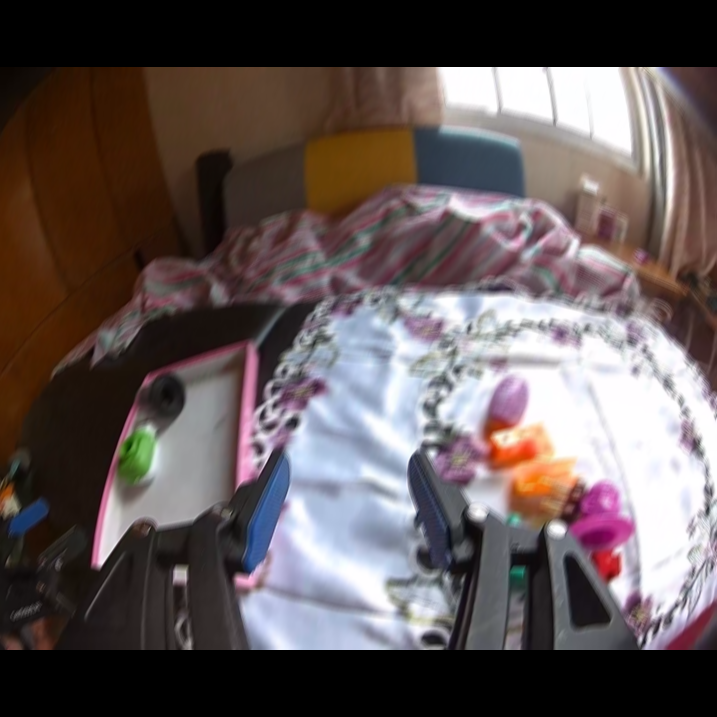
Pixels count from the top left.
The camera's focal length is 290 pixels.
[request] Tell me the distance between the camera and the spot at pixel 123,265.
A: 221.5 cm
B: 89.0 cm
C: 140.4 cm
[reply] B
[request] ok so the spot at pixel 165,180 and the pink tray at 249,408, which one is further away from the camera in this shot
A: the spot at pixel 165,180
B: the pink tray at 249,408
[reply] A
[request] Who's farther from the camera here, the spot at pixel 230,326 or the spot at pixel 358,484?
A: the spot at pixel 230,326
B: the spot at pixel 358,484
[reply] A
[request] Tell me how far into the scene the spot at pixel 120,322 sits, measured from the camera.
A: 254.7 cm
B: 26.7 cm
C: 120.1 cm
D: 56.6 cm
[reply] D
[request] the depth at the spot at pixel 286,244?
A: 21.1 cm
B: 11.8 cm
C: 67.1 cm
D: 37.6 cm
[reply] C
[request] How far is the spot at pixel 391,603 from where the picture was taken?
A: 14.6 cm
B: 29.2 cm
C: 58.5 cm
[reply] A
